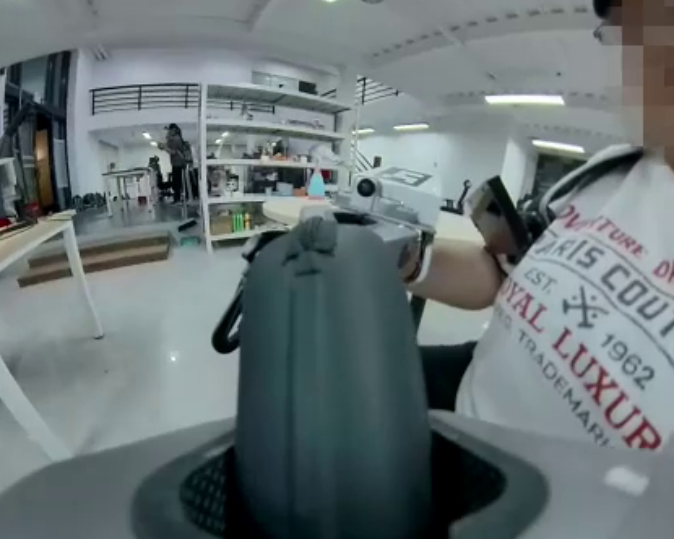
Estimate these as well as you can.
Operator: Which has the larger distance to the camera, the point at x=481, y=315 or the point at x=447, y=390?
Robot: point at x=481, y=315
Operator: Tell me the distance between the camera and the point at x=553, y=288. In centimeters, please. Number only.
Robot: 19.1
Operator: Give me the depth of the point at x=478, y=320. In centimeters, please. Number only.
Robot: 169.7
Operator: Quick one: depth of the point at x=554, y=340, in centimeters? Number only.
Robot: 17.2
